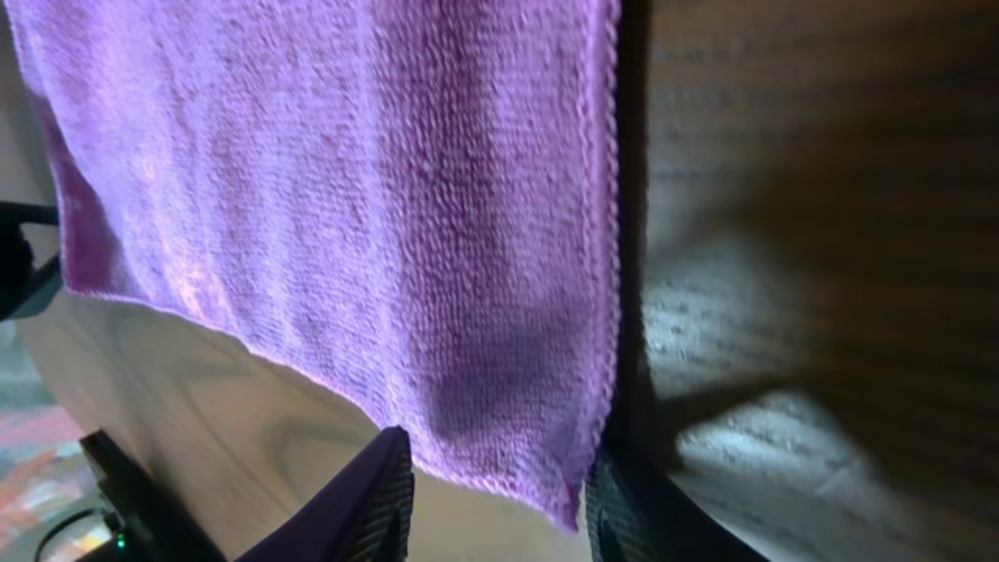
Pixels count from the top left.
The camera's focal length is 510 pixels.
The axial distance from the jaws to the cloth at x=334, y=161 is 4.2 centimetres.
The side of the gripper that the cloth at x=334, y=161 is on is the left.
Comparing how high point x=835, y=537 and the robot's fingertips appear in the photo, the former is lower.
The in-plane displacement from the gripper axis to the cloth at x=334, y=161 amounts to 3.6 centimetres to the left and 4.8 centimetres up.
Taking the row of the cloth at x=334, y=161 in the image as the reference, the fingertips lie below it.
